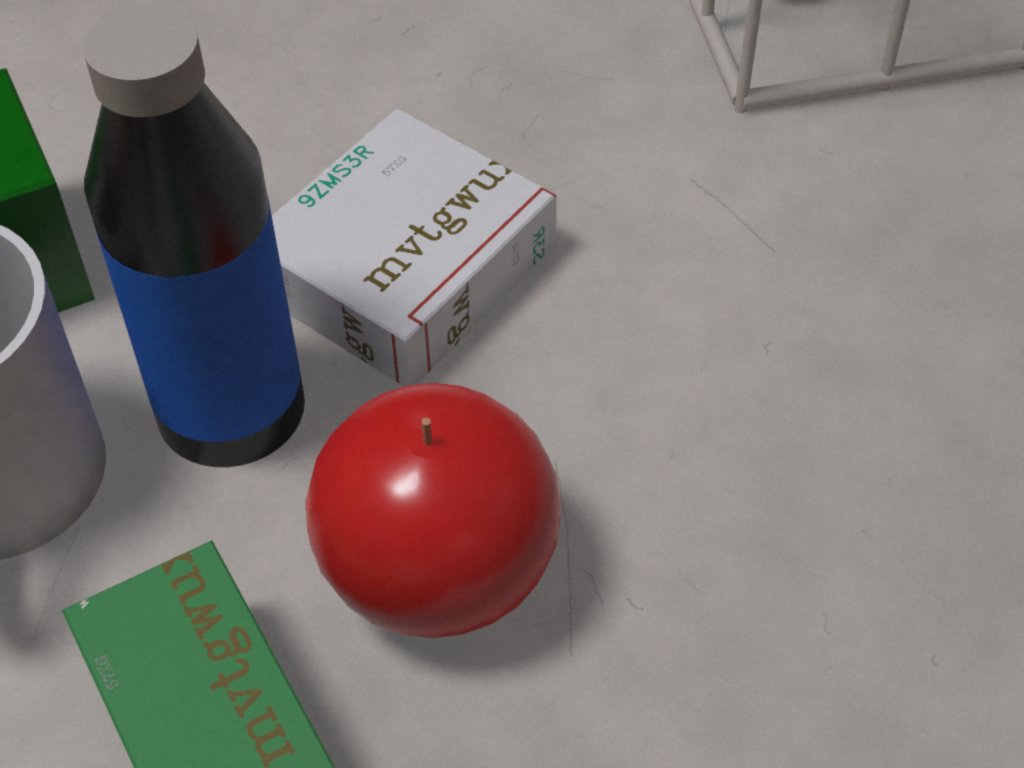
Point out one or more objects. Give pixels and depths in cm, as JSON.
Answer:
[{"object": "bottle", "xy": [189, 243], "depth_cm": 45.1}]

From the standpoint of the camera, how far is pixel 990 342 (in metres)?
0.567

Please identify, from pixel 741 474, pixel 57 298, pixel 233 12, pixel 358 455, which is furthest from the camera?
pixel 233 12

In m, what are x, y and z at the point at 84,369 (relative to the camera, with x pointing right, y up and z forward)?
(-0.149, 0.005, 0.563)

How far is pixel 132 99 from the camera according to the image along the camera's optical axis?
420 mm

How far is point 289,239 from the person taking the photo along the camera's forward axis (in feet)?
1.840

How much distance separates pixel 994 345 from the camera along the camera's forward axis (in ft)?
1.858

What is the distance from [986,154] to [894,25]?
0.201 feet

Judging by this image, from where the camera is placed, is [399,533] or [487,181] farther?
[487,181]

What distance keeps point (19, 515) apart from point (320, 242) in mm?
138

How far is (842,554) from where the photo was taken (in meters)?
0.515

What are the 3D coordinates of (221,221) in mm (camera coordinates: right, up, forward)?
(-81, 46, 451)

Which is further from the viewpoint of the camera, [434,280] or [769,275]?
[769,275]

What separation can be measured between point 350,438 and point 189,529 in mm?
88

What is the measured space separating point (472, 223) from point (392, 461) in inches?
5.38

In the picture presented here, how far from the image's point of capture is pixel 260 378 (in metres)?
0.510

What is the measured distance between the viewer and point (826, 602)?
0.505m

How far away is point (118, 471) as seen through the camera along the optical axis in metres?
0.537
